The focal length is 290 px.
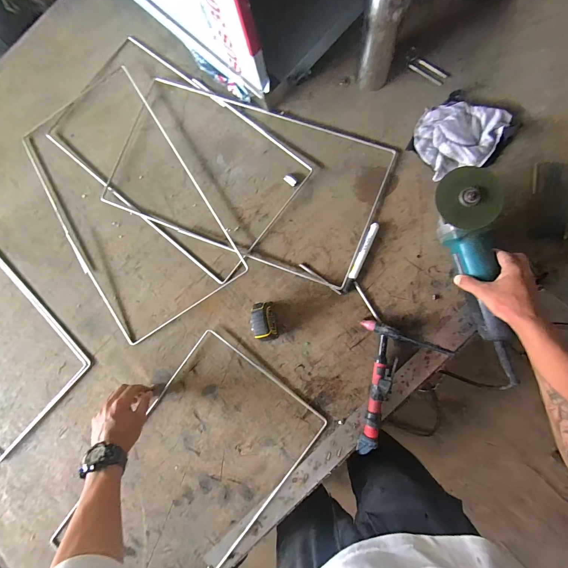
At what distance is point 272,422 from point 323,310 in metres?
0.239

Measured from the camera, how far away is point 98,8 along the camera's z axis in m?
0.815

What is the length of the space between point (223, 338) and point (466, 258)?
1.544ft

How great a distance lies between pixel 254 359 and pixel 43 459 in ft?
1.630

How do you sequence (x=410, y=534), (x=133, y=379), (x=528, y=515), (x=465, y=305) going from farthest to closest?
(x=528, y=515)
(x=133, y=379)
(x=465, y=305)
(x=410, y=534)

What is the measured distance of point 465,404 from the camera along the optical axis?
1.164 m

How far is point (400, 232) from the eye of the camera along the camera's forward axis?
0.571 metres

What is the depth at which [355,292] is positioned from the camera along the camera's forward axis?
0.570 m

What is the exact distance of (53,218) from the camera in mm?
677

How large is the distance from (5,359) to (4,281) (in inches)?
6.85

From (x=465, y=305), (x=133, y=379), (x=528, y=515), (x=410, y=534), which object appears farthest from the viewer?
(x=528, y=515)

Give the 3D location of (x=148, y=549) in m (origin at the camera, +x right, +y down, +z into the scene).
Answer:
(-0.267, 0.524, 0.573)

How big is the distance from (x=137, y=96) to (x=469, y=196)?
0.713 meters

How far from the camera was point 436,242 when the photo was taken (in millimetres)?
558

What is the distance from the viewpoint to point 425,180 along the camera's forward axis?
1.877ft

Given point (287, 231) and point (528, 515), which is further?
point (528, 515)

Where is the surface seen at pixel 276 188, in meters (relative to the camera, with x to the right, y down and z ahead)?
(-0.014, -0.198, 0.610)

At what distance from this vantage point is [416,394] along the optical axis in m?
1.274

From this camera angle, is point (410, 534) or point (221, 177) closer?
point (410, 534)

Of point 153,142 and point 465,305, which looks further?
point 153,142

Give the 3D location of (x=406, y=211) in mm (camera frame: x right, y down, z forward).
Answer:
(242, -143, 573)

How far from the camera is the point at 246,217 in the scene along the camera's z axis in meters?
0.613

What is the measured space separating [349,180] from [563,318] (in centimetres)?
55.6
